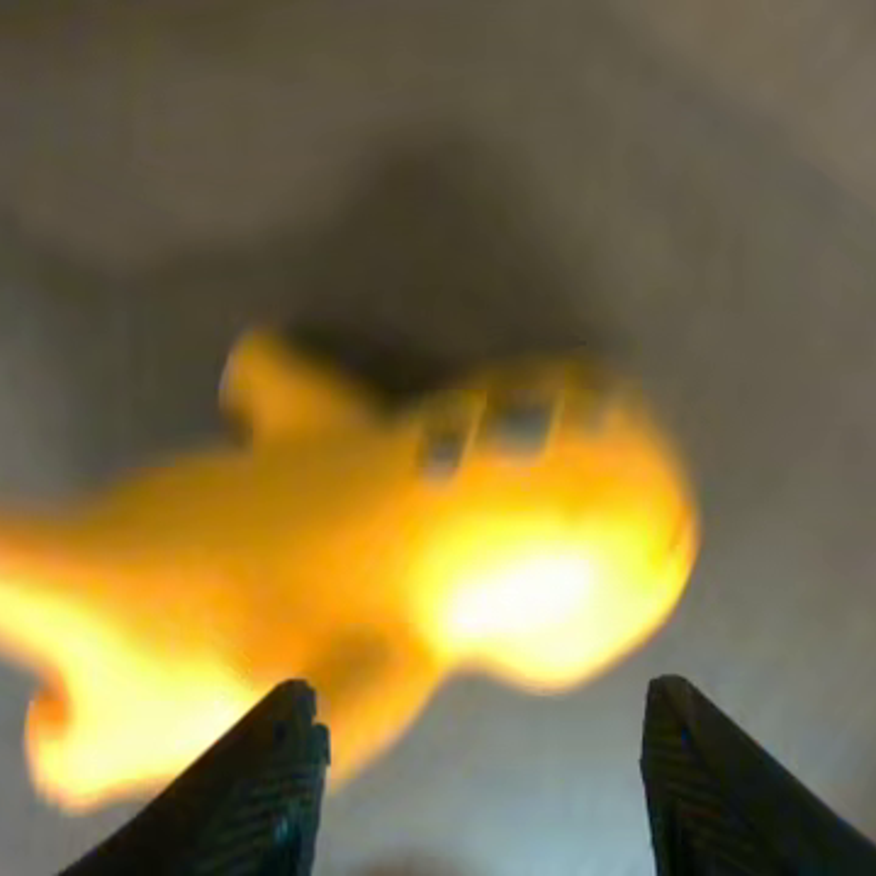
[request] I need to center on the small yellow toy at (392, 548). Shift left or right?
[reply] left
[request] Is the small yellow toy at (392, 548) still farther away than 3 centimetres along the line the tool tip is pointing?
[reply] yes
